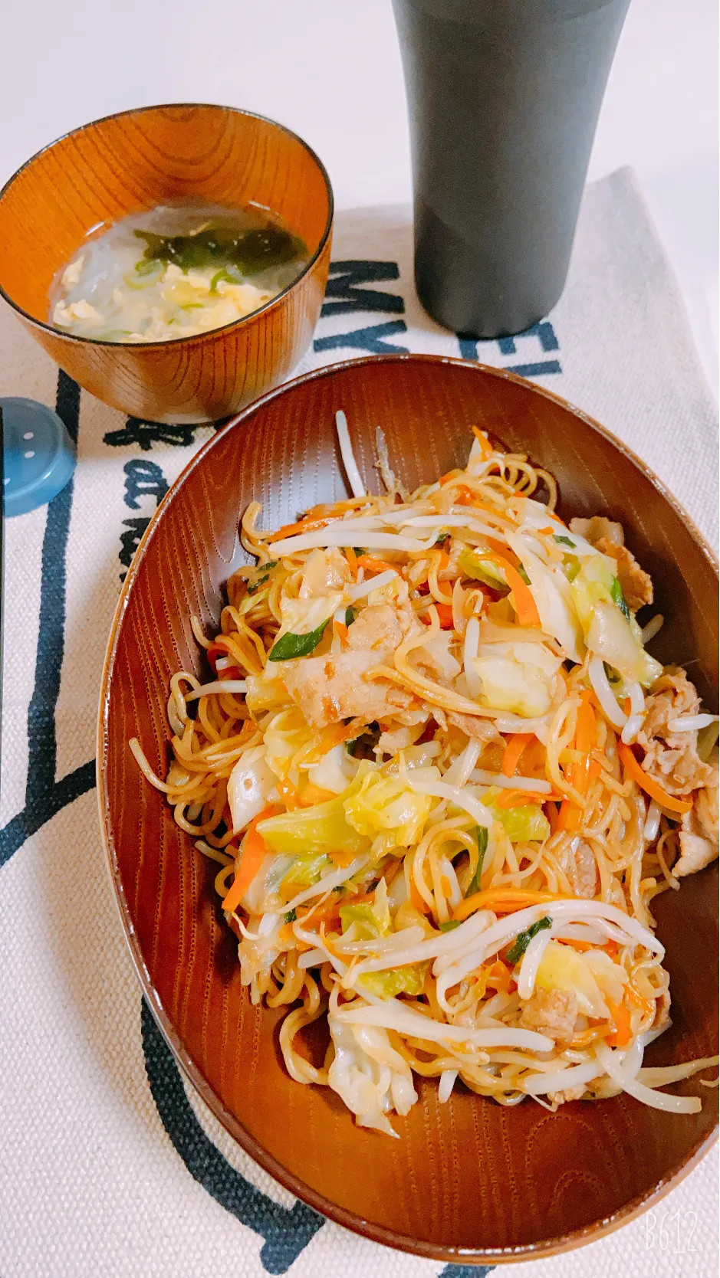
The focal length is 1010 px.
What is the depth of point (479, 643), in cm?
33.7
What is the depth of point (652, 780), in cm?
33.3
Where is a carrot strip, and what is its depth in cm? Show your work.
Location: (503, 901)
Edge pixels: (413, 904), (566, 897)
Size in pixels = sqrt((566 - 413)^2 + (904 - 897)^2) = 153 px
True size: about 4.7 cm
Depth = focal length * true size / size in pixels = 1010 * 4.7 / 153 = 31.0 cm
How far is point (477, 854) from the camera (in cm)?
31.8
